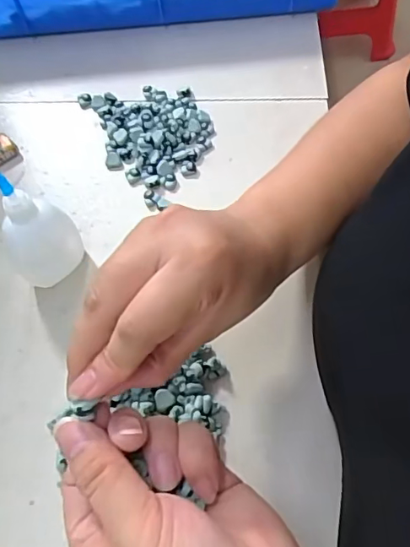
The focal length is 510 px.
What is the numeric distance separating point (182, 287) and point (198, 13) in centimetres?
36.8

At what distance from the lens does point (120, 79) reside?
450 millimetres

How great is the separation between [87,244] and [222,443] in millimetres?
168

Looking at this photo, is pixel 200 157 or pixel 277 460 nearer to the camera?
pixel 277 460

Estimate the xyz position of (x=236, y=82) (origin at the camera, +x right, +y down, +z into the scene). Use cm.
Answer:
(2.8, -17.1, 44.2)

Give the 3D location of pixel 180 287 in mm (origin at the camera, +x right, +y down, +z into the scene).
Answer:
(-9, 5, 204)

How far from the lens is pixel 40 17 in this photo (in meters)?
0.463

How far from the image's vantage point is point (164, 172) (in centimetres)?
39.2

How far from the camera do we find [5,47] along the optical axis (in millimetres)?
492

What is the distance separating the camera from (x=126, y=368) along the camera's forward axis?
21.3 cm

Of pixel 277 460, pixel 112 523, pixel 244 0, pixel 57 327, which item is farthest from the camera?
pixel 244 0

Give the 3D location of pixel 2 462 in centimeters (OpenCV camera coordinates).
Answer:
(-11.5, 10.7, 31.1)

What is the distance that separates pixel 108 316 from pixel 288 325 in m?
0.140

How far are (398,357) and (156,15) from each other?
1.326ft

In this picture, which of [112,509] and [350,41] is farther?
[350,41]

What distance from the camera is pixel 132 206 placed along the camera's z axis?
38.6cm

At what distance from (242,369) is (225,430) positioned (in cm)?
3.7

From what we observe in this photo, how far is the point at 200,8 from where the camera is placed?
46.8cm

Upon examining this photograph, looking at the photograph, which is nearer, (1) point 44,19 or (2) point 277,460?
(2) point 277,460

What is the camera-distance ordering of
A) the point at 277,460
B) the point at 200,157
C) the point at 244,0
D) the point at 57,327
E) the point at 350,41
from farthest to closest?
1. the point at 350,41
2. the point at 244,0
3. the point at 200,157
4. the point at 57,327
5. the point at 277,460

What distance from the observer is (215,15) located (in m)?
0.476

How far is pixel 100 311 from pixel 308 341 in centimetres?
14.8

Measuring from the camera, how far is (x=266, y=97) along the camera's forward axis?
43.0cm
